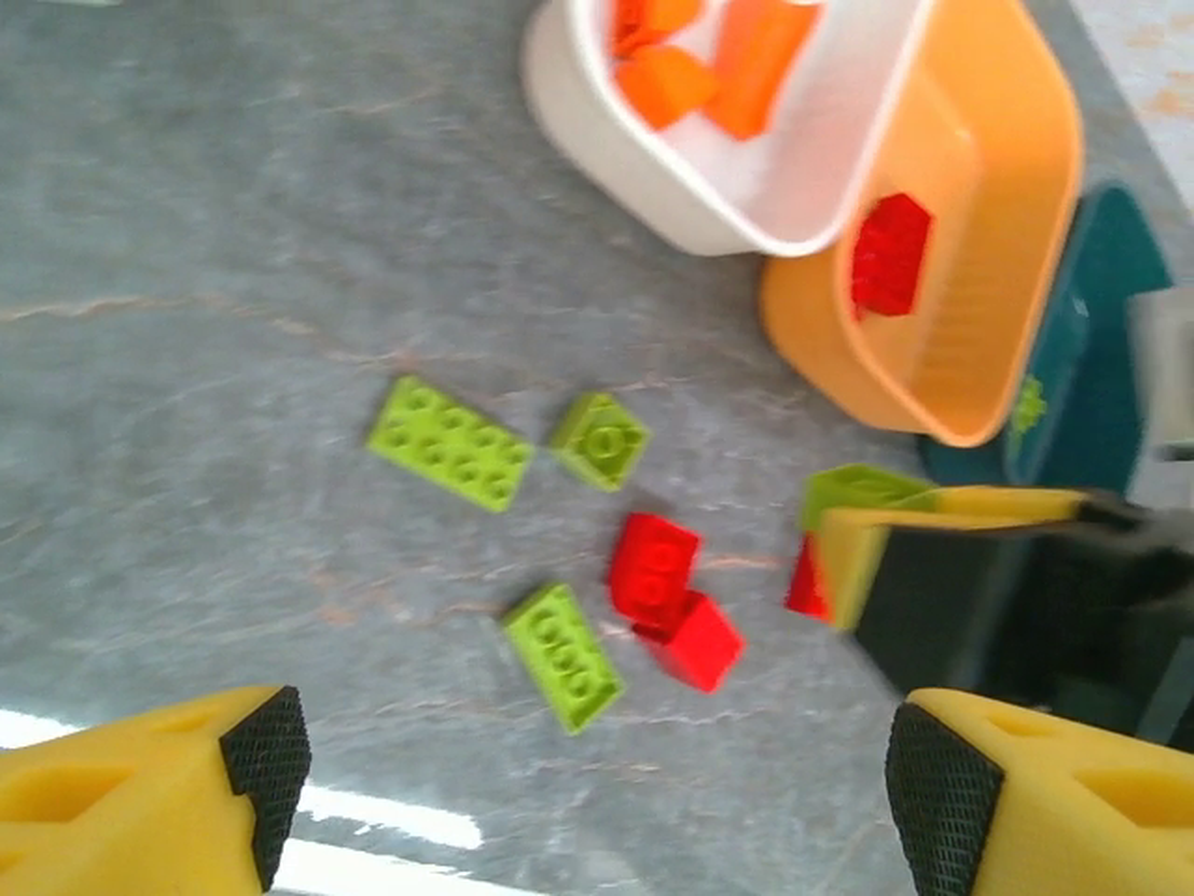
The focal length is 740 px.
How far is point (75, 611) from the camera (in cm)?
23.8
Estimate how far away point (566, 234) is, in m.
0.332
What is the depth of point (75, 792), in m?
0.070
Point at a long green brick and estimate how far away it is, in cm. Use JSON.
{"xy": [430, 434], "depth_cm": 29.1}
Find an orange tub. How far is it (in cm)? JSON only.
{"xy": [984, 139], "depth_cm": 47.4}
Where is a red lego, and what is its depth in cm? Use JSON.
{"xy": [657, 551], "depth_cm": 34.0}
